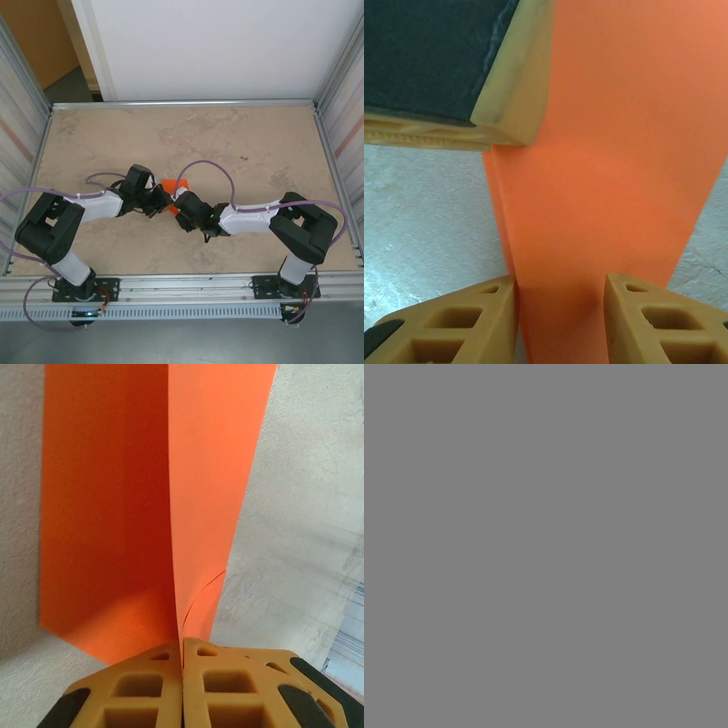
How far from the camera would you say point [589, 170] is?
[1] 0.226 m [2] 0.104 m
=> 2
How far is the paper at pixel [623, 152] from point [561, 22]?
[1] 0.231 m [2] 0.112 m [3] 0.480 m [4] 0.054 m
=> 4
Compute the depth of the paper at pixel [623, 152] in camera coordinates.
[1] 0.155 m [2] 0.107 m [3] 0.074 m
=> 2
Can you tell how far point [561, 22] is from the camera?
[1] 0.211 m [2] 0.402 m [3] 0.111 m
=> 3
